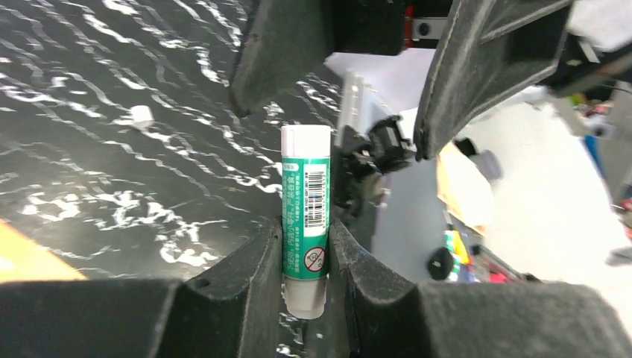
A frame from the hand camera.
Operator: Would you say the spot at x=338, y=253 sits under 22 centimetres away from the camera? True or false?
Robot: true
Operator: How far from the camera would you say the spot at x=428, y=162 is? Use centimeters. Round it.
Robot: That's 90 centimetres.
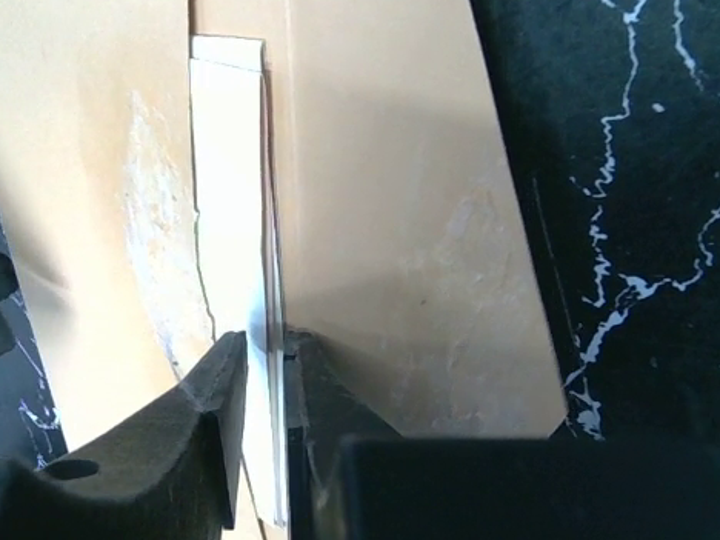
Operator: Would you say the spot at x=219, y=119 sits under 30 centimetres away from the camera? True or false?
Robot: true
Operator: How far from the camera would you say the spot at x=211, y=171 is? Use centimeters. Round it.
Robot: That's 14 centimetres.
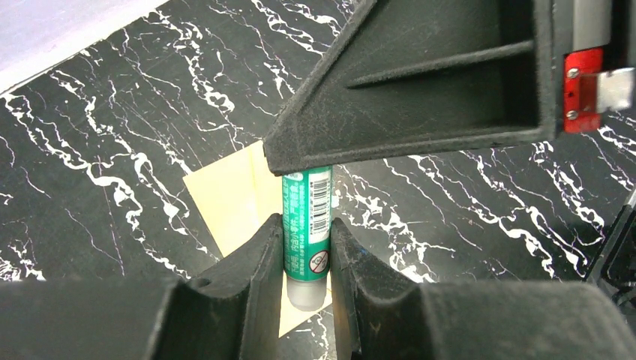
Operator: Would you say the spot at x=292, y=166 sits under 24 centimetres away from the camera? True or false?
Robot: true
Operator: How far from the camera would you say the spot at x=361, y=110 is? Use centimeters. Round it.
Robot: That's 10 centimetres.
